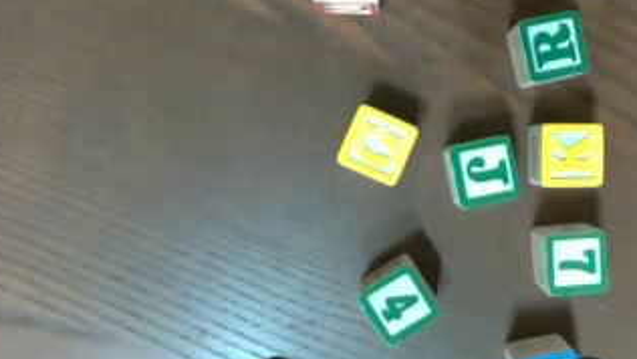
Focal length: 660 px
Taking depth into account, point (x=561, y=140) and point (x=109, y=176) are 22.4 cm apart.
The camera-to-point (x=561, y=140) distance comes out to 29.6 cm.
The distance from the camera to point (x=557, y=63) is 29.5 cm.
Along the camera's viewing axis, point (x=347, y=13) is 33.1 cm out.
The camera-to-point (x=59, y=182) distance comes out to 35.2 cm.
